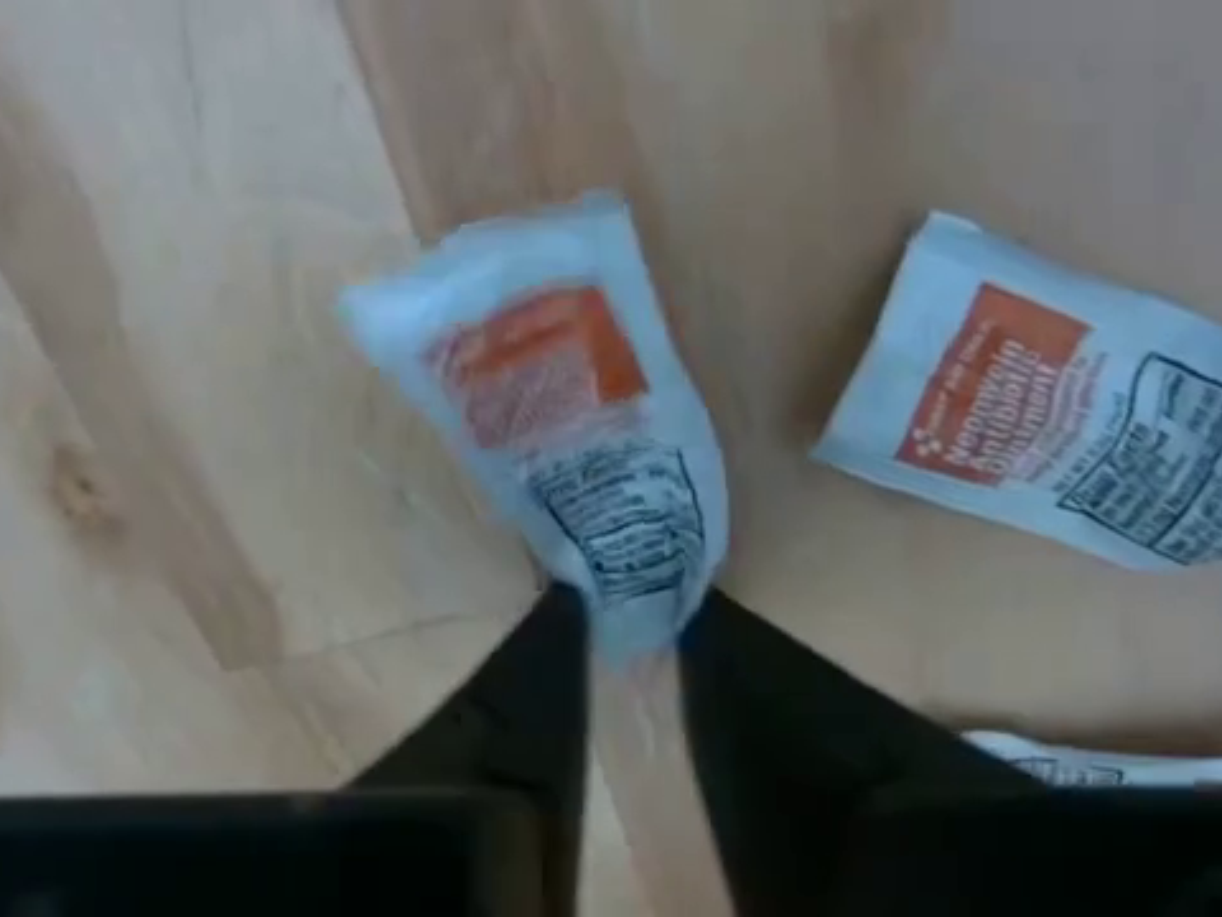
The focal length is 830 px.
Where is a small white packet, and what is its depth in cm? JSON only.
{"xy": [1065, 408], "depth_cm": 9.1}
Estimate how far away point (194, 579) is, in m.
0.101
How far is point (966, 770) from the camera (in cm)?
5.9
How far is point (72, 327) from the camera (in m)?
0.089
